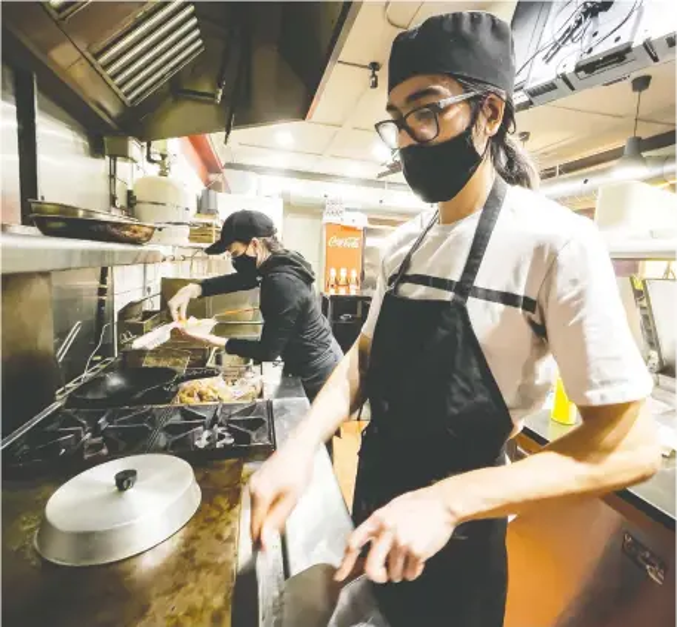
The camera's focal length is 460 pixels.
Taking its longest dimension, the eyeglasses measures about 185 mm.
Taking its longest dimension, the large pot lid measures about 271 mm.
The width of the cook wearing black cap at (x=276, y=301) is 499 mm.
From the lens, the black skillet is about 1300 mm away.
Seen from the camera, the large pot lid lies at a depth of 720 mm.
